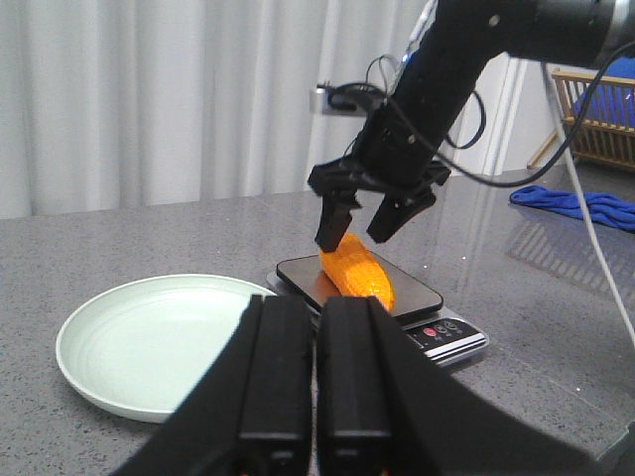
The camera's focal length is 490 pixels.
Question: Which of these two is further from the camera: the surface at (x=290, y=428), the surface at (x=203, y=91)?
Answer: The surface at (x=203, y=91).

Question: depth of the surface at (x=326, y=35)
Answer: 83.3 cm.

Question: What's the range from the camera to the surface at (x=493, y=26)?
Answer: 34.8 cm.

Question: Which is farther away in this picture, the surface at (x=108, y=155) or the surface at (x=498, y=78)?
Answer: The surface at (x=498, y=78).

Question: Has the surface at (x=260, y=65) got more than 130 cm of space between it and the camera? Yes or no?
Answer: No.

